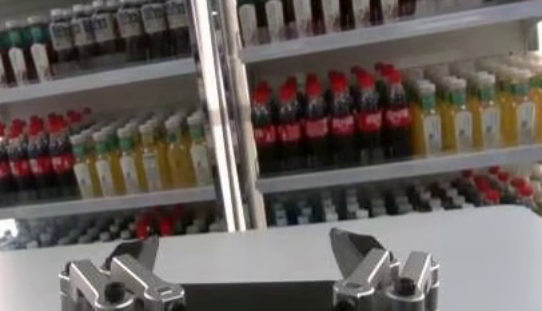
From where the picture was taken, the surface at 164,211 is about 141 cm away.
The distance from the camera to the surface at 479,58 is 145 cm.
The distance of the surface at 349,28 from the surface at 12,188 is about 110 cm.
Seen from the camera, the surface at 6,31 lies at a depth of 124 cm.
